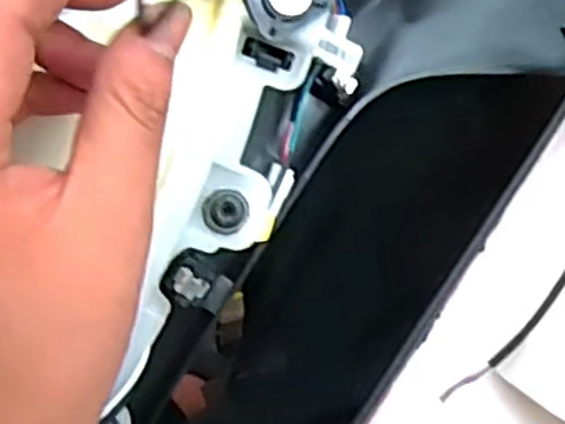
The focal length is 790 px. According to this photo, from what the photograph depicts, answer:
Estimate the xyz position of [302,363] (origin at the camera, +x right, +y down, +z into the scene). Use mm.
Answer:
(9, 68, 373)

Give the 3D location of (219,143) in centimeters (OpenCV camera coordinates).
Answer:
(-2.2, -2.4, 27.0)

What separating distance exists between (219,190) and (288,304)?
0.105 m

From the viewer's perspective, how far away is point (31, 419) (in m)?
0.196

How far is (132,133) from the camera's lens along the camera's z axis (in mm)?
202

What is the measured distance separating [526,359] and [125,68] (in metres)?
0.179

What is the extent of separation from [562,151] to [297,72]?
0.354ft

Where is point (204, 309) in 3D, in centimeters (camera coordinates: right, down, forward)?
(-2.8, 3.4, 28.4)

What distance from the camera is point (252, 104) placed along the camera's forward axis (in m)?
0.268

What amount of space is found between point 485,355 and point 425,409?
0.096 feet

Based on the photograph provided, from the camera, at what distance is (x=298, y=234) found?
1.158ft

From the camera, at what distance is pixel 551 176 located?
30.3 centimetres

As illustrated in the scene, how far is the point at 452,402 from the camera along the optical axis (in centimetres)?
29.8

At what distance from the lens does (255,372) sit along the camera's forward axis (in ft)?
1.233

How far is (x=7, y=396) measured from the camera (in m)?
0.191

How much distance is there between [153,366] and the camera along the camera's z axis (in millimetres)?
279

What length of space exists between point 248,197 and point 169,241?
31mm

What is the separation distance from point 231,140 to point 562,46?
0.424ft
